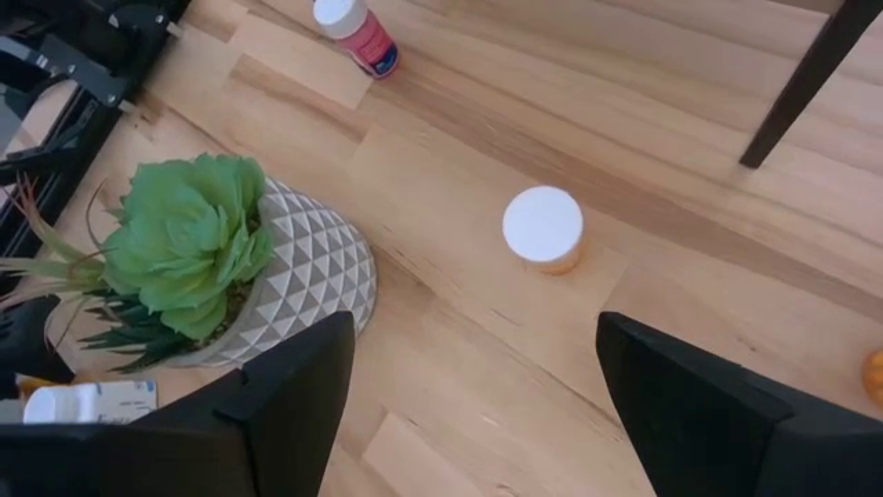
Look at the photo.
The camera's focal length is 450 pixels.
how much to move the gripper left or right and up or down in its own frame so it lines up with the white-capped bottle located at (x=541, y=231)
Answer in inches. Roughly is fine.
right: 2, then down: 1
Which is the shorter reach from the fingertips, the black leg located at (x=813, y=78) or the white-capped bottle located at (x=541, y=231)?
white-capped bottle
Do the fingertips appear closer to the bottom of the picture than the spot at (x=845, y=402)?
no
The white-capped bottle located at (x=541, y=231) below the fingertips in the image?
no
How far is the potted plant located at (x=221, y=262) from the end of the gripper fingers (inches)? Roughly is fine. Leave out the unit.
7
